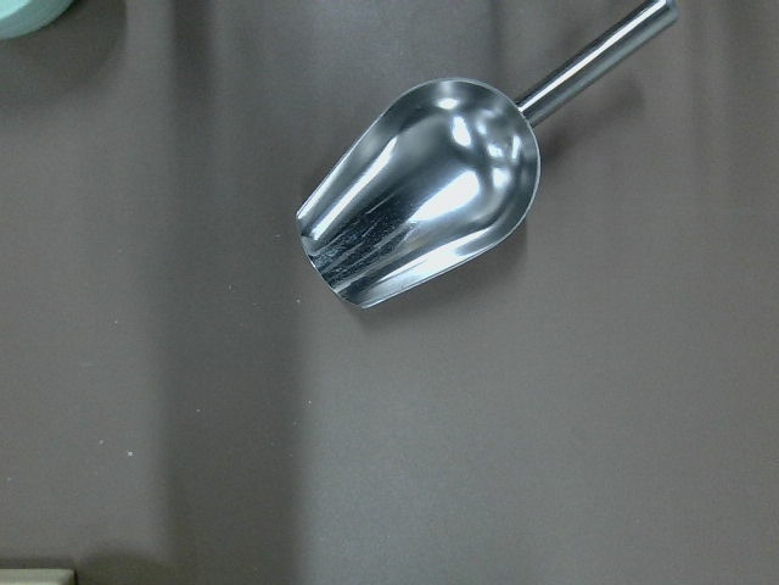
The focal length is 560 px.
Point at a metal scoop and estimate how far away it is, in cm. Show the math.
Location: (421, 194)
Edges: (434, 80), (540, 180)
Span in the image = √((540 − 434)² + (180 − 80)²) = 146 px
True span ≈ 8.0 cm
Depth = focal length × true span ÷ span in the image = 560 × 8.0 ÷ 146 = 30.7 cm
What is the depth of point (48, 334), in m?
0.350
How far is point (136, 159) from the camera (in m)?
0.347
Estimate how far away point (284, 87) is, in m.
0.345
